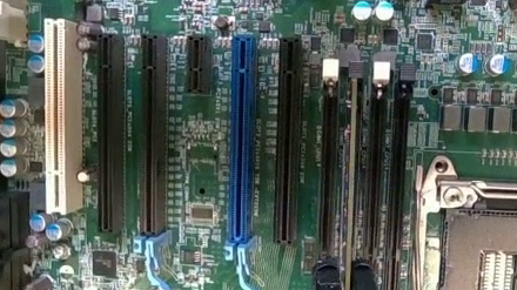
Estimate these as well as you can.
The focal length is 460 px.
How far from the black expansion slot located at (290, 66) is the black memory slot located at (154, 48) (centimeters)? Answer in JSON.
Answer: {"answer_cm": 6.0}
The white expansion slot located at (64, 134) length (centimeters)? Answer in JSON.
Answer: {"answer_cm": 8.4}
